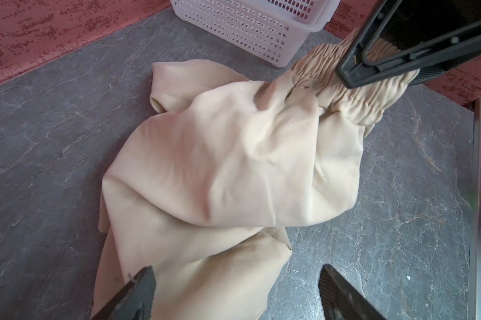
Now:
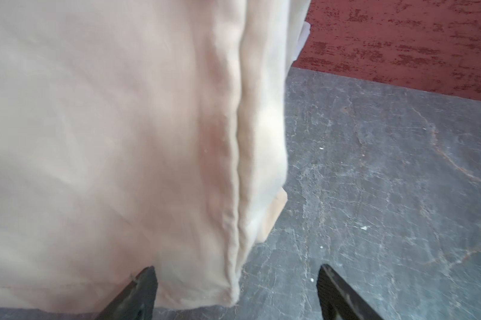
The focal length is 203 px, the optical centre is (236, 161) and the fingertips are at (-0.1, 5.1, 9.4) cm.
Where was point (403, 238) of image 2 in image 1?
[375, 201]
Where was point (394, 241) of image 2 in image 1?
[368, 201]
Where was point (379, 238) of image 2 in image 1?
[359, 197]
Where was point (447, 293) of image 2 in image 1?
[394, 240]
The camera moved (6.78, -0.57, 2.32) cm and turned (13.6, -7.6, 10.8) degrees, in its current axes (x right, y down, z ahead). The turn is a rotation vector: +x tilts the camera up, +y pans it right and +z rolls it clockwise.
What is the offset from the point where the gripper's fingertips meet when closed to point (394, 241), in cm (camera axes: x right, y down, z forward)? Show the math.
Match in image 1: (368, 201)
Lens distortion: small
Corrected for the turn = (368, 201) rotated by (-13.6, 7.6, -10.8) degrees = (433, 228)
Shift in x = 433 − 394 = 39 px
Pixels from centre = 433 − 236 = 197 px
Depth = (focal length × move right − pixels from centre × move ahead) ÷ shift = (203 × 6.78 − 197 × 2.32) ÷ 39 = (1376.34 − 457.04) ÷ 39 = 919.3 ÷ 39 = 23.6 cm
Right of the camera ≈ 18.5 cm
Down from the camera ≈ 8.7 cm
From the fingertips = (right, down, depth) − fingertips = (18.5, 8.7, 23.6) − (-0.1, 5.1, 9.4) = (18.6, 3.6, 14.2) cm
Between the fingers? no
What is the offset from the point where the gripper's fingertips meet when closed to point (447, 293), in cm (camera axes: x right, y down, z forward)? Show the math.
Match in image 1: (394, 240)
Lens distortion: small, but non-square pixels can throw off triangulation
Estimated depth ≈ 20.6 cm
Right of the camera ≈ 21.6 cm
Down from the camera ≈ 12.6 cm
From the fingertips = (right, down, depth) − fingertips = (21.6, 12.6, 20.6) − (-0.1, 5.1, 9.4) = (21.7, 7.5, 11.2) cm
Between the fingers? no
